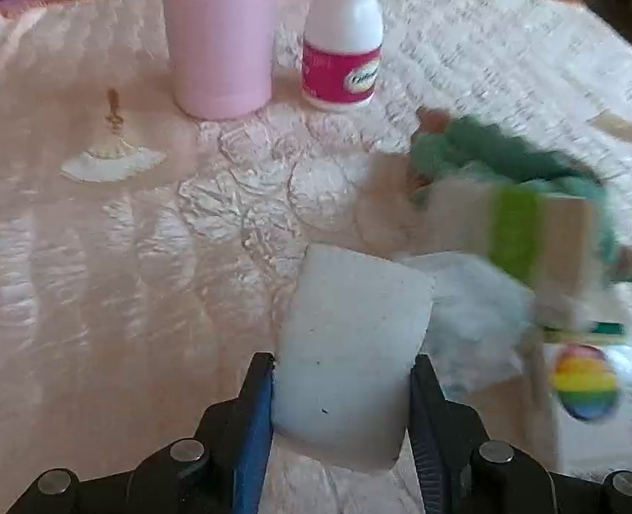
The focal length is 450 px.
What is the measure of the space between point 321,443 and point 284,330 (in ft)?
0.10

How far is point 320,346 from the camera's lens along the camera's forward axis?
0.11 metres

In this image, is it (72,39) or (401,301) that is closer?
(401,301)

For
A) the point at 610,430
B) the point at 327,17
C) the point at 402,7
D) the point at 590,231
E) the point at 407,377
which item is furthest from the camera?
the point at 402,7

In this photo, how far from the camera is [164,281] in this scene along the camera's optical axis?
201mm

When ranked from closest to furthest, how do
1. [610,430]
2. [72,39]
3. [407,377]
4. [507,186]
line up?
[407,377]
[610,430]
[507,186]
[72,39]

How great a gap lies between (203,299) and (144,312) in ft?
0.09

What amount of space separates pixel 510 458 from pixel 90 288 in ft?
0.63

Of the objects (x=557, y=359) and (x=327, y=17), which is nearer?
(x=557, y=359)

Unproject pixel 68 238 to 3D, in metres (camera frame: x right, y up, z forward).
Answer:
(-0.130, 0.010, 0.212)

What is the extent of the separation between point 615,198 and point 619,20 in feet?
4.52

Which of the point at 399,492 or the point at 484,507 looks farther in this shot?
the point at 399,492

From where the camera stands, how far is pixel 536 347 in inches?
6.25

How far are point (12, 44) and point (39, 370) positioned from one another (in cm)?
38.8

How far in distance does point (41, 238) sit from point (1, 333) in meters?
0.06

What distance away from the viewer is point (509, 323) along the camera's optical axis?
5.75 inches

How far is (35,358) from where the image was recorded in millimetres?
173

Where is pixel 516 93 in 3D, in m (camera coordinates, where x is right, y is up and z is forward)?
(0.158, 0.131, 0.317)

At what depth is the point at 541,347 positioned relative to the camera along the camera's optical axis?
15.6 centimetres

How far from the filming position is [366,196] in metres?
0.24

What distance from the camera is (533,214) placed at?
16.8 centimetres

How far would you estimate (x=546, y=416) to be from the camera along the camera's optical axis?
0.14 metres

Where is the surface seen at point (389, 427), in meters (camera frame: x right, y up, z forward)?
(0.018, -0.043, 0.106)
